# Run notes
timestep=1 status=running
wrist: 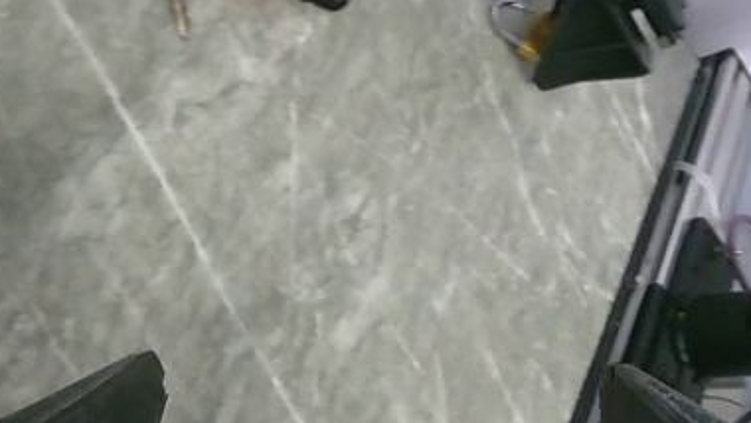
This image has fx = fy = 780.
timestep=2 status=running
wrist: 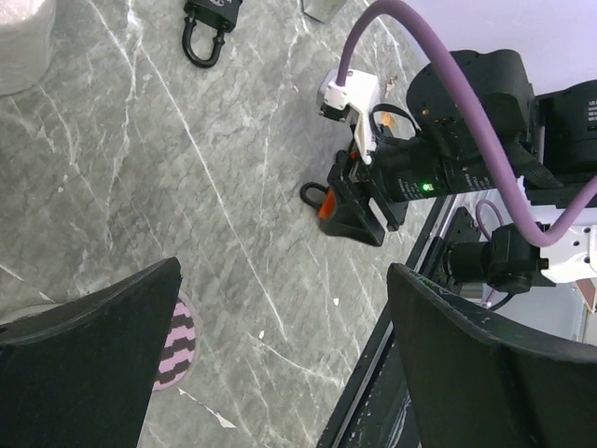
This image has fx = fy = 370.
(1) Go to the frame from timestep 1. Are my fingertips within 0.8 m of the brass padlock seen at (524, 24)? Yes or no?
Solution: Yes.
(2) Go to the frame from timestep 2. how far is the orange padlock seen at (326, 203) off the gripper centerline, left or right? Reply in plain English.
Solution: The sideways correction needed to align the end effector with the orange padlock seen at (326, 203) is 0.037 m right.
